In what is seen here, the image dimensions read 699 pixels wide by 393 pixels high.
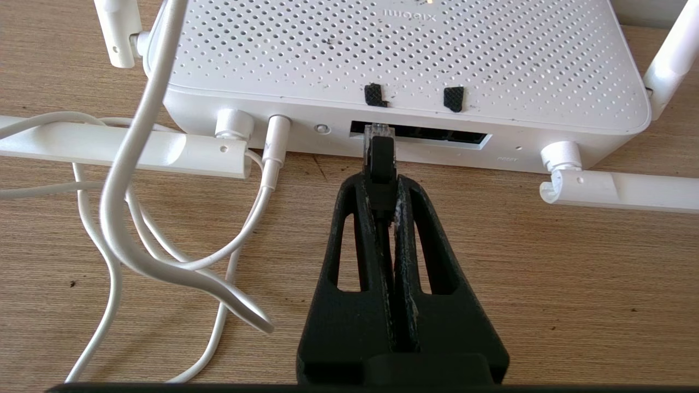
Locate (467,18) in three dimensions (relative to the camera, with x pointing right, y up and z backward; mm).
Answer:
(52, 79, -154)

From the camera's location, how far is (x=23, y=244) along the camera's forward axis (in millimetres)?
137

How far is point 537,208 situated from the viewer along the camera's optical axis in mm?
161

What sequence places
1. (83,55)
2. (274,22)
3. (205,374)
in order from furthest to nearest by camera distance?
(83,55), (274,22), (205,374)

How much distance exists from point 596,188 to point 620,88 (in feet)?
0.151

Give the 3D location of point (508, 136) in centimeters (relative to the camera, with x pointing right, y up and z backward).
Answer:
(6.4, 2.6, -14.2)

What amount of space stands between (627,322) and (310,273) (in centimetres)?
12.9

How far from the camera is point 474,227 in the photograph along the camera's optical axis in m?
0.154

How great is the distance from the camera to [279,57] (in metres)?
0.137

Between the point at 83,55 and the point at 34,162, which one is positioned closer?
the point at 34,162

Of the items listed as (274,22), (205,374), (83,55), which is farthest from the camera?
(83,55)

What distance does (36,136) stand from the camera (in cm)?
12.2

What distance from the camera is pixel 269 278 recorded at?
13.9cm

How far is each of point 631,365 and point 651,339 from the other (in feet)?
0.051

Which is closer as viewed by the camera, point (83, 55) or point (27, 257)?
point (27, 257)

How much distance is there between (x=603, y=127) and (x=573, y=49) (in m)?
0.039

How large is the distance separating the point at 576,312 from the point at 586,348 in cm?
1.3

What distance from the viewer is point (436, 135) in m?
0.151

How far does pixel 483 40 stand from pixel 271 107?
3.66 inches

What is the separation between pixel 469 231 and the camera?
15.3cm

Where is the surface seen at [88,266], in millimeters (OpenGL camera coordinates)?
(-100, -25, -135)

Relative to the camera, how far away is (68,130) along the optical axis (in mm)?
124

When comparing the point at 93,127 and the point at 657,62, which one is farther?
the point at 657,62
